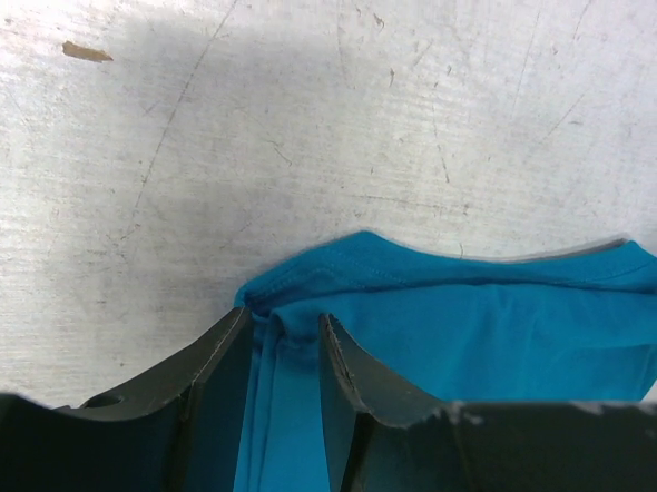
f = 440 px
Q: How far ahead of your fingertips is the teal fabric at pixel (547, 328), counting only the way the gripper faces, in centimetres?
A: 2.6
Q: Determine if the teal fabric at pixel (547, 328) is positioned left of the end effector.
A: No
